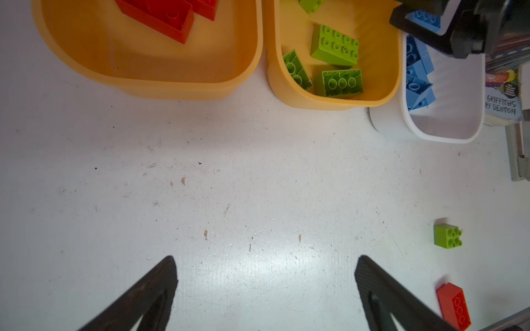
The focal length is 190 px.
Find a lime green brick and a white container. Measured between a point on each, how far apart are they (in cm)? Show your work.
Lime green brick: pixel (334, 47), depth ≈ 24.2 cm
White container: pixel (450, 121), depth ≈ 29.8 cm
Offset in the image plane ≈ 22.2 cm
Depth offset = 29.8 - 24.2 = 5.6 cm
Total distance = √(offset in the image plane² + depth offset²) = √(22.2² + 5.6²) = 22.9 cm
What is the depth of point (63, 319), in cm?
17.8
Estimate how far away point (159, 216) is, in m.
0.204
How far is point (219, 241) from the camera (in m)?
0.222
